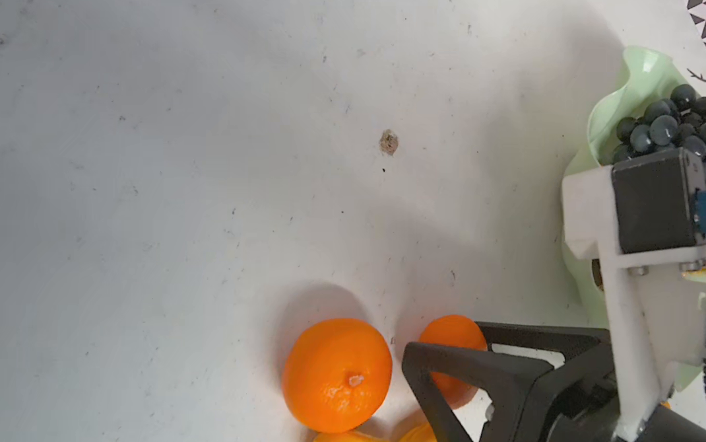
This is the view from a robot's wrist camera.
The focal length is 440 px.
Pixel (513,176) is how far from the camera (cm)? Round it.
27 centimeters.

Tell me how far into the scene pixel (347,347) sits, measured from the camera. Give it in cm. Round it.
19 centimeters.

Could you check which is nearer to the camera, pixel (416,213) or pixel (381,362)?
Pixel (381,362).

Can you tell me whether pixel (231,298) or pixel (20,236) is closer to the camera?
Pixel (20,236).

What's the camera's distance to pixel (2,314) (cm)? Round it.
16 centimeters.

